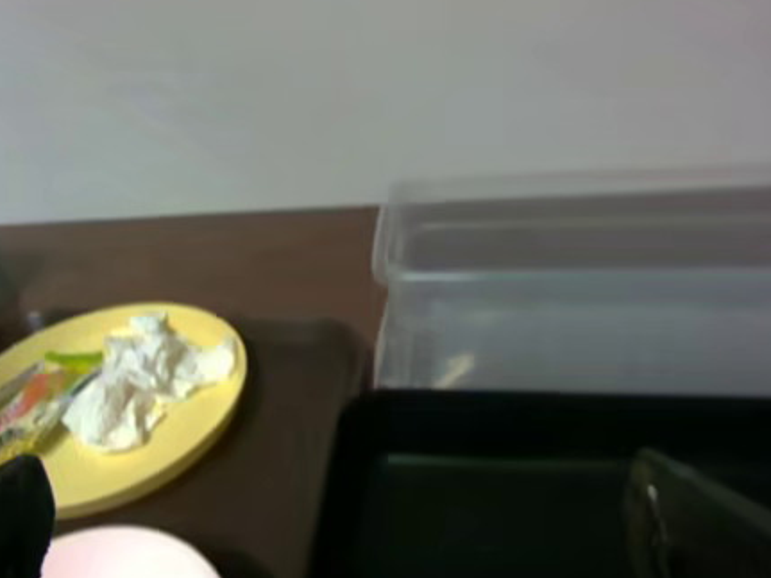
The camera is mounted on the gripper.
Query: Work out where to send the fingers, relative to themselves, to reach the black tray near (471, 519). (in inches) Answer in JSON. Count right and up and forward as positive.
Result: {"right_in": 2.7, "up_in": -5.6, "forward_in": 5.3}
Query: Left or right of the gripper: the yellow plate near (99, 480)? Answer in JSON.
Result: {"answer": "left"}
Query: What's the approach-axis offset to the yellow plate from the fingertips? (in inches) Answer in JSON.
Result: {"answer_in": 6.7}
